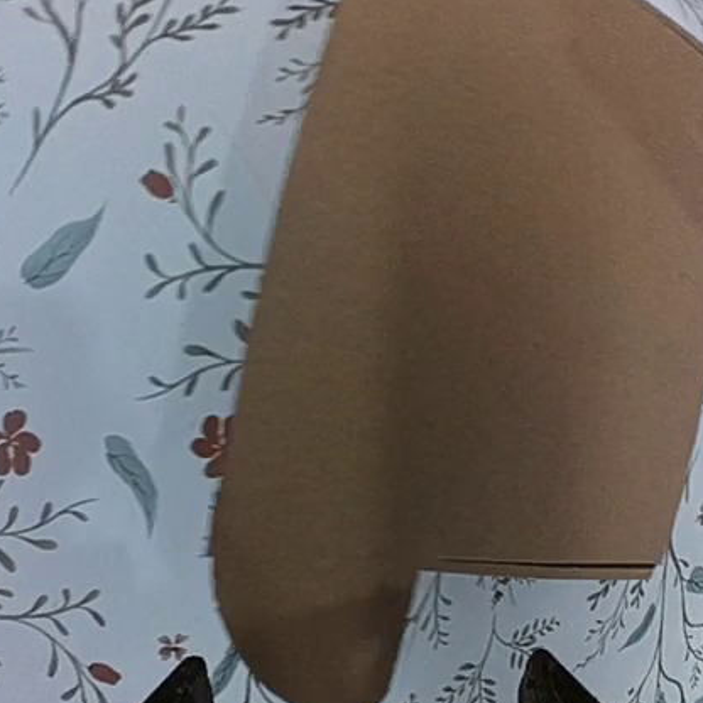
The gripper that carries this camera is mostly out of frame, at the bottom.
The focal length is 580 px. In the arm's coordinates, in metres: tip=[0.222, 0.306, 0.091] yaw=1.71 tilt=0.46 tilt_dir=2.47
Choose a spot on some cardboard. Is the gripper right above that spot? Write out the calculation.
Cardboard: at (479, 355)
Where the gripper would land: (327, 624)
Error right in the picture ≈ 0.039 m
Error up in the picture ≈ 0.055 m
Picture right, in the arm's axes = (cos(yaw), sin(yaw)) = (cos(1.71), sin(1.71)) = (-0.139, 0.990)
Picture up, in the arm's axes = (-sin(yaw), cos(yaw)) = (-0.990, -0.139)
Move = error right × picture right + error up × picture up = 0.039 × (-0.139, 0.990) + 0.055 × (-0.990, -0.139) = (-0.060, 0.031) m
New position = tip + move = (0.222, 0.306) + (-0.060, 0.031) = (0.162, 0.337) m
Distance to move = √((-0.060)² + 0.031²) = 0.068 m
Lined up (within 0.02 m)? 0.068 ≥ 0.02, so no
